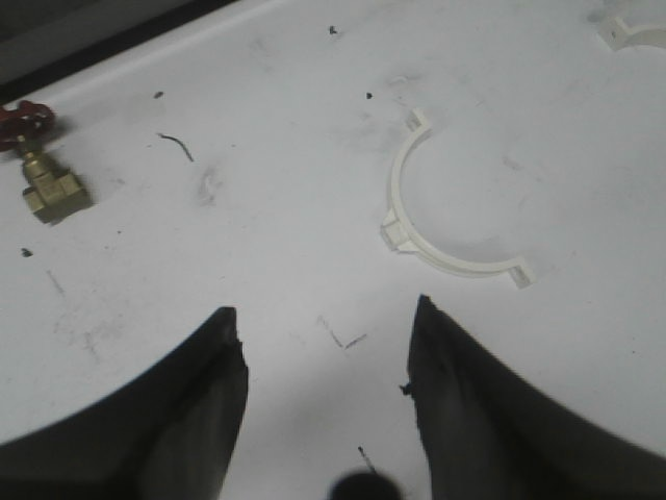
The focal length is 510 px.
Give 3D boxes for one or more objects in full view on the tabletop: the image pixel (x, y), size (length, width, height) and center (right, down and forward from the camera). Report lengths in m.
white curved plastic bracket: [398, 230]; [0.148, 0.075, 0.020]; [0.069, -0.024, 0.364] m

